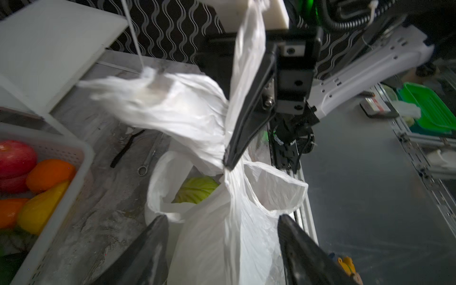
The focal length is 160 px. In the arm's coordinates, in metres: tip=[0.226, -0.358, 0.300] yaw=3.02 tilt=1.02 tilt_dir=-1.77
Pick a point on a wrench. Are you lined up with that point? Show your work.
Wrench: at (143, 168)
Going straight down, the gripper lands at: (204, 235)
Error right in the picture ~ -0.156 m
Error up in the picture ~ 0.131 m
Picture right, in the arm's axes = (cos(yaw), sin(yaw)) = (cos(3.02), sin(3.02)) = (-0.993, 0.121)
Picture up, in the arm's axes = (-sin(yaw), cos(yaw)) = (-0.121, -0.993)
Move = error right * picture right + error up * picture up = -0.156 * (-0.993, 0.121) + 0.131 * (-0.121, -0.993) = (0.139, -0.149) m
Goal = tip + move = (0.226, -0.358) + (0.139, -0.149) = (0.365, -0.507) m
Distance to move = sqrt(0.139**2 + (-0.149)**2) = 0.204 m
Lined up (within 0.02 m)? 0.204 >= 0.02, so no
